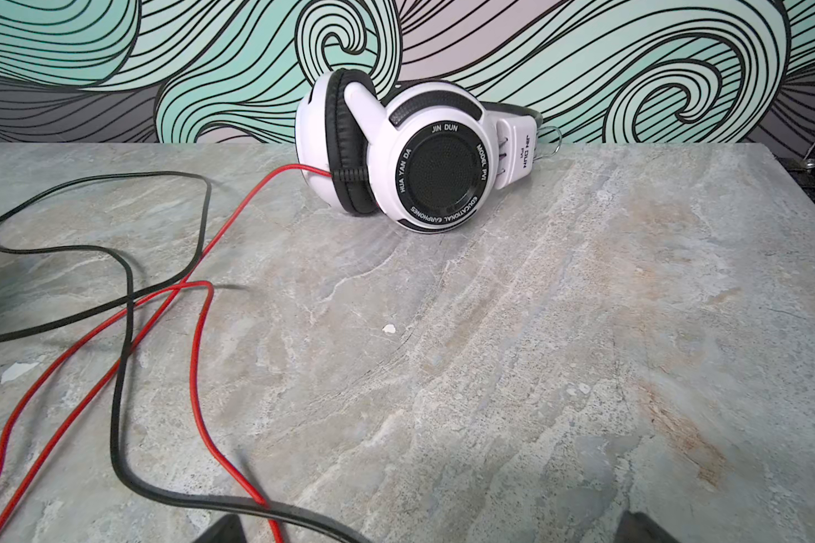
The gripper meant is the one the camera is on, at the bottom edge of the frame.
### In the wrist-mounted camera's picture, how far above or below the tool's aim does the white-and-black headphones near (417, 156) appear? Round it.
Up by 7 cm

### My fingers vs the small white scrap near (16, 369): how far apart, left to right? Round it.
Left by 27 cm

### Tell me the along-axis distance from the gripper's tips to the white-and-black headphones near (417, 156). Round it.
20 cm

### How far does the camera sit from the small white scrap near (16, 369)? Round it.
25 cm

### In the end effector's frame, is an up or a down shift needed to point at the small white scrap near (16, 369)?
Down

